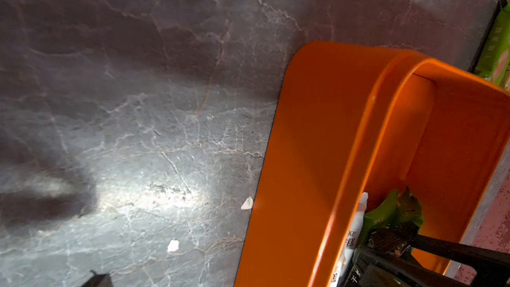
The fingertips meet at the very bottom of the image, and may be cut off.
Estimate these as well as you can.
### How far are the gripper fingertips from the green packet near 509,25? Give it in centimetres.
33 cm

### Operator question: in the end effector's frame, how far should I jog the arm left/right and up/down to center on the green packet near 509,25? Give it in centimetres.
26 cm right, then 6 cm up

